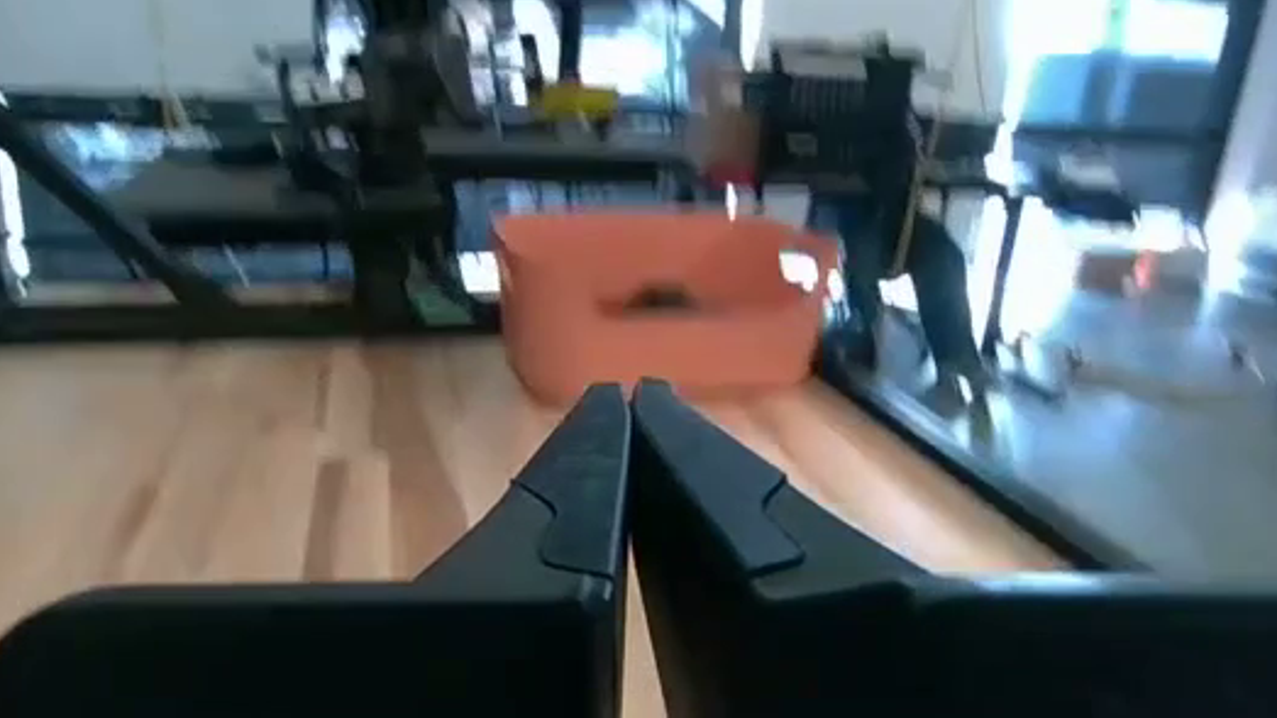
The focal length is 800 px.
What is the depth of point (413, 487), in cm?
48.5
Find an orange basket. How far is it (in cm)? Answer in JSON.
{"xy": [731, 343], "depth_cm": 61.2}
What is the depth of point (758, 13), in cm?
360.1
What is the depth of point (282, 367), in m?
0.656
